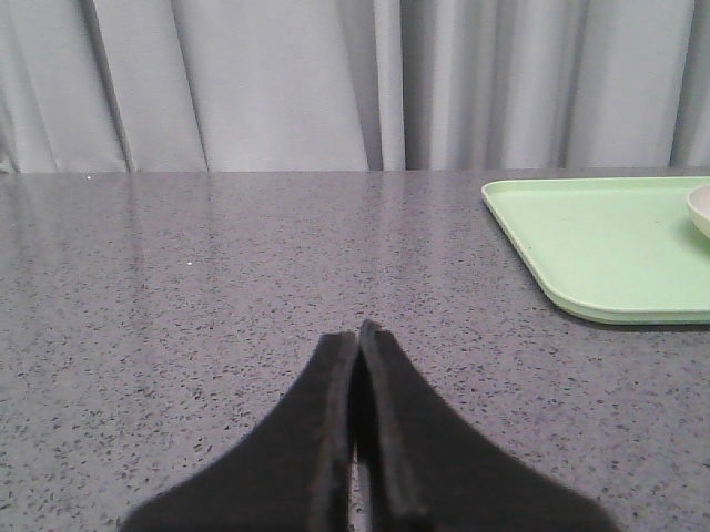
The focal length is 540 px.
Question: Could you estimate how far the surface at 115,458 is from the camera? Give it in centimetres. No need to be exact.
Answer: 22 centimetres

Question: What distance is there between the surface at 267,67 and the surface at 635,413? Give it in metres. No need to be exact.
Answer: 0.51 metres

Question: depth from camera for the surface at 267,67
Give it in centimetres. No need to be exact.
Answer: 62 centimetres

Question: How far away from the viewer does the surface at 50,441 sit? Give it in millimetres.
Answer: 233 millimetres

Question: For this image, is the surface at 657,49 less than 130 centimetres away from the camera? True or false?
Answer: True

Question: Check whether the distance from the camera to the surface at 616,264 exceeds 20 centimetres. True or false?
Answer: True

